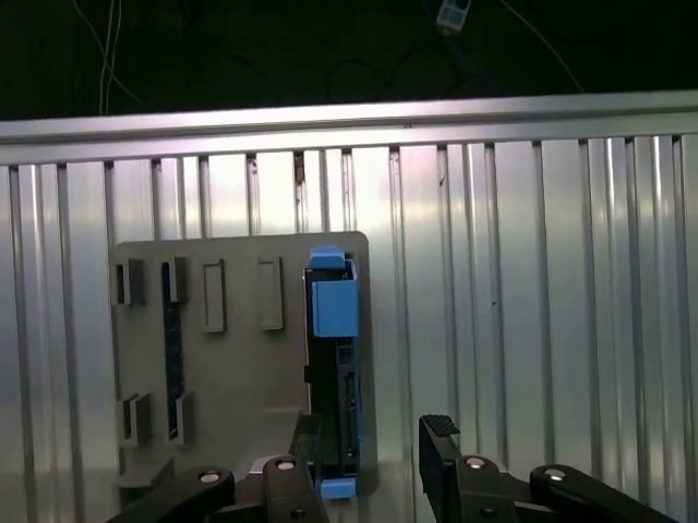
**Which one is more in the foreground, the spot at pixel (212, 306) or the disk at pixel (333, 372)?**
The disk at pixel (333, 372).

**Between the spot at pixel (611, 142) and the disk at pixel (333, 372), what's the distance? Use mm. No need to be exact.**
319 millimeters.

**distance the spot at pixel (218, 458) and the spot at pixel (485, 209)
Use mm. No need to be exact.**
303 millimeters.

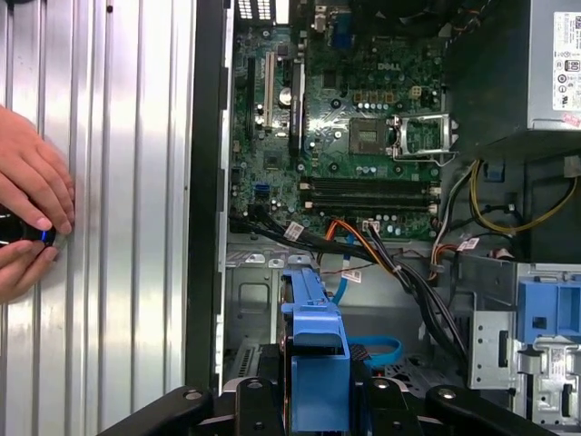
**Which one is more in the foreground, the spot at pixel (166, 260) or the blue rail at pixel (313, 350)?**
The blue rail at pixel (313, 350).

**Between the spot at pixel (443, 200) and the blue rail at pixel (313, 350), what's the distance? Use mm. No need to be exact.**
352 millimeters.

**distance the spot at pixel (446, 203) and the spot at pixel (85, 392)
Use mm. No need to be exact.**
494 millimeters.

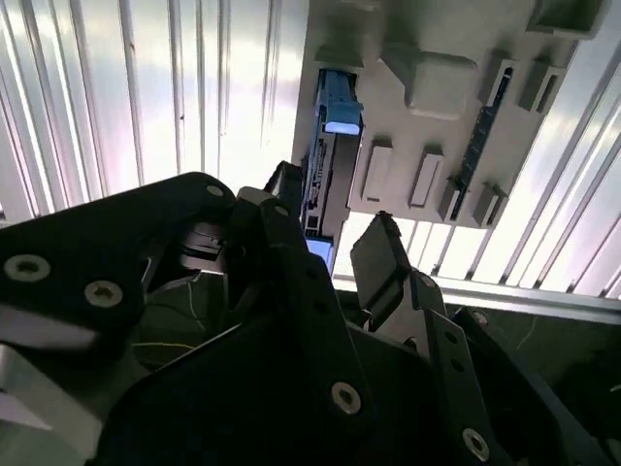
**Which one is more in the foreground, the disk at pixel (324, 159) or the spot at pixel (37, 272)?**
The spot at pixel (37, 272).

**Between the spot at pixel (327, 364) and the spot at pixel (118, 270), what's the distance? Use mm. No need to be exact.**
41 millimeters.

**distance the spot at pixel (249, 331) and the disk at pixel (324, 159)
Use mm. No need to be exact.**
138 millimeters.

